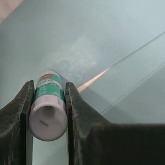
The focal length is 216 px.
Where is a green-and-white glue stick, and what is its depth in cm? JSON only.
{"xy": [48, 110], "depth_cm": 10.8}
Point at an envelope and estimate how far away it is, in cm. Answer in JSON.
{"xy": [104, 8], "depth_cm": 16.6}
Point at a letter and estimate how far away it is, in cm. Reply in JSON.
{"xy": [94, 78], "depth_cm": 17.1}
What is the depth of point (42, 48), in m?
0.18
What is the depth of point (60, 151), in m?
0.18
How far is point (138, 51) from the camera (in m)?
0.16
